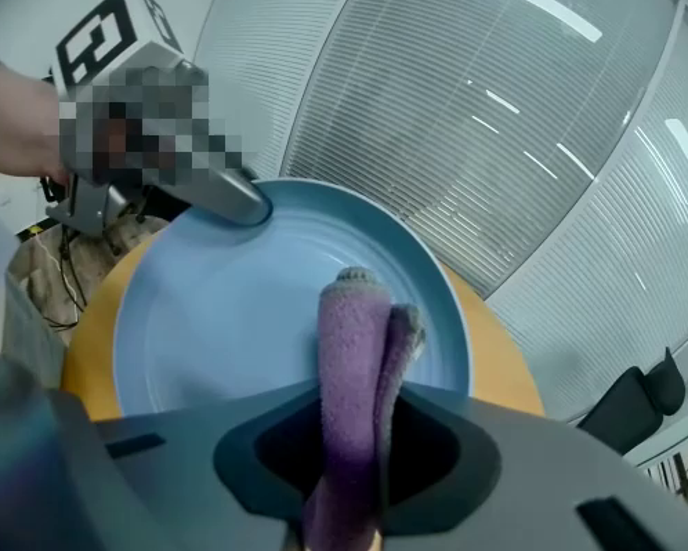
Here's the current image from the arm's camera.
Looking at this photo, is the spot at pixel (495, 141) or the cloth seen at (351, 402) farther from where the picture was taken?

spot at pixel (495, 141)

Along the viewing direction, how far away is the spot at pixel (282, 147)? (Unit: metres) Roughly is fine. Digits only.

0.87

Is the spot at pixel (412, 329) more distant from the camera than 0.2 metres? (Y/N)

N.

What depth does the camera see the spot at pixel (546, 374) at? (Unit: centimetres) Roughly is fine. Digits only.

68

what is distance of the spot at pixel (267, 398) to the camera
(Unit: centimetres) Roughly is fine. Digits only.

7

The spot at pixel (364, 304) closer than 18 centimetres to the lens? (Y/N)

Y.

